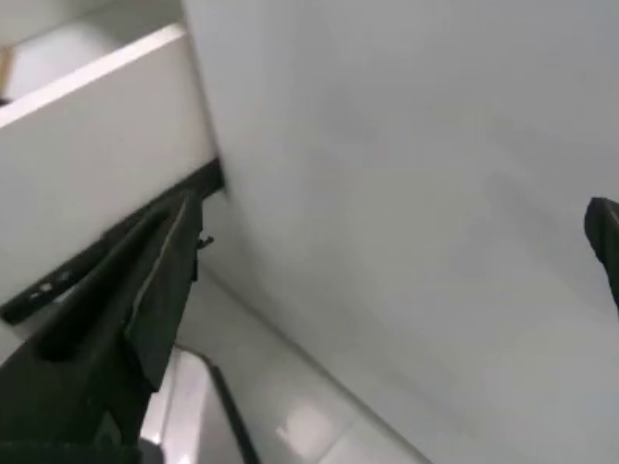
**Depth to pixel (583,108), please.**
Approximately 17.8 cm.

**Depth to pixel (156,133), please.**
Approximately 42.0 cm.

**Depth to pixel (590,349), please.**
Approximately 25.3 cm.

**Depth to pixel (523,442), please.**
Approximately 36.6 cm.

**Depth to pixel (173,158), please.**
Approximately 44.9 cm.

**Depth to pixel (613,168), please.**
Approximately 18.3 cm.

